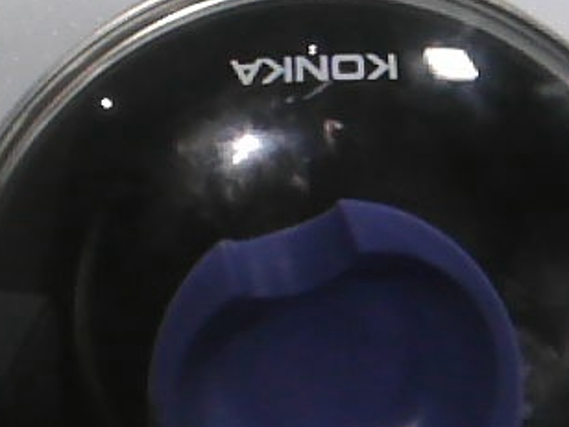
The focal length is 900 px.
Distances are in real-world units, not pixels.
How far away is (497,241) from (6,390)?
4.79 inches

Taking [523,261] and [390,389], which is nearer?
[390,389]

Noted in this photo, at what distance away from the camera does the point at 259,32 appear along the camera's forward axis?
7.52 inches

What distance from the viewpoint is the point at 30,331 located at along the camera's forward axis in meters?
0.098

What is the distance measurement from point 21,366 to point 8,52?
0.701ft

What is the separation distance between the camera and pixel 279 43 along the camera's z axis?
19.0 cm

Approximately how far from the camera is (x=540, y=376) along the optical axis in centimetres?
18.8

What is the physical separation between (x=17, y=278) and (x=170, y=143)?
4.3 centimetres

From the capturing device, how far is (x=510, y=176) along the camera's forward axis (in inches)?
7.46

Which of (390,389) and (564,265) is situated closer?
(390,389)

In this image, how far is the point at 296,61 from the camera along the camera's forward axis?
0.620 ft

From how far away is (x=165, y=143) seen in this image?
190 mm

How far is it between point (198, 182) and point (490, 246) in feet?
0.204

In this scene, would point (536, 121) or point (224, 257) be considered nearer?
point (224, 257)

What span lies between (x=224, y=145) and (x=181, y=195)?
0.044ft

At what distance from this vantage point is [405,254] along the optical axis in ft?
0.478

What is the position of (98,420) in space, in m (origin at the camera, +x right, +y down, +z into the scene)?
(-0.038, 0.042, 0.192)

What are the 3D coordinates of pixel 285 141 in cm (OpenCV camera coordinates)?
(0.0, -1.5, 18.6)

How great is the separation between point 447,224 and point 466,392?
0.049 meters

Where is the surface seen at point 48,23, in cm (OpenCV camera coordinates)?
(-7.5, -6.0, 28.9)

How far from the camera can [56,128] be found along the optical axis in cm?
19.6
